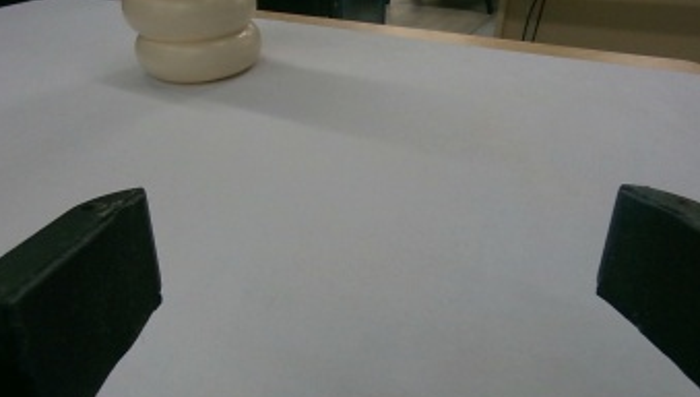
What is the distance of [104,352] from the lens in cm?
7.2

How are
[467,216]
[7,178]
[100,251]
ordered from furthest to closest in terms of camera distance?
1. [7,178]
2. [467,216]
3. [100,251]

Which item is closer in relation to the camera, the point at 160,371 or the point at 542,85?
the point at 160,371

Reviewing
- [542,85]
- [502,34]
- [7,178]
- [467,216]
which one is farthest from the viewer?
[502,34]

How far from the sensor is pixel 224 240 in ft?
0.672

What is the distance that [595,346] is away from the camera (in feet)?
0.496

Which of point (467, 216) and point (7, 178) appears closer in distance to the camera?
point (467, 216)

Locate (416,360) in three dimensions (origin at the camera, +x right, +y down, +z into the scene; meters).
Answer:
(0.022, 0.055, 0.150)

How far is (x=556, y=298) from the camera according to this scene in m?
0.169

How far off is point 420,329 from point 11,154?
0.897 feet

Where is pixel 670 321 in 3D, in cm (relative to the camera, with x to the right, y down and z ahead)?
(5.6, 2.2, 7.8)

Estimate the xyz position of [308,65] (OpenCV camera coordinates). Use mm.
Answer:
(-36, -115, 390)

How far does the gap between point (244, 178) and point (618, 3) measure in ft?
4.658

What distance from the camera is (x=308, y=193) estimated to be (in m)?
0.233

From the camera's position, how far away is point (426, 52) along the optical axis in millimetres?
407

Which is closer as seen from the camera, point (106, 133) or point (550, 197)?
point (550, 197)

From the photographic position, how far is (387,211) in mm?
218

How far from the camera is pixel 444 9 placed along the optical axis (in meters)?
3.286

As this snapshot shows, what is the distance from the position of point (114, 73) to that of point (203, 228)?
0.819ft

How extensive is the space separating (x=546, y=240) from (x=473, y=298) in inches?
1.92

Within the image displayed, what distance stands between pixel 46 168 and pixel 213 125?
101 millimetres

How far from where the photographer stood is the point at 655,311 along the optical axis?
81 millimetres
